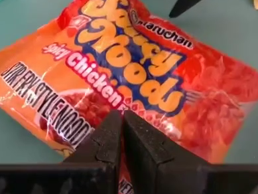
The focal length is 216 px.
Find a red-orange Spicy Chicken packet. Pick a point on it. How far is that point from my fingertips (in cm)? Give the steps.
Where the fingertips would meet: at (122, 119), depth ≈ 11.0 cm
Red-orange Spicy Chicken packet: at (120, 90), depth ≈ 10.9 cm
Forward = object depth - fingertip depth = 10.9 - 11.0 = -0.1 cm
Right of the fingertips ≈ -0.1 cm
Down from the fingertips ≈ -1.5 cm
Total distance = √(forward² + right² + down²) = √((-0.1)² + (-0.1)² + (-1.5)²) = 1.5 cm
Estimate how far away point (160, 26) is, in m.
0.133
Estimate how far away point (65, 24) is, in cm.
13.3
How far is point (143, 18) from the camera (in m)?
0.136
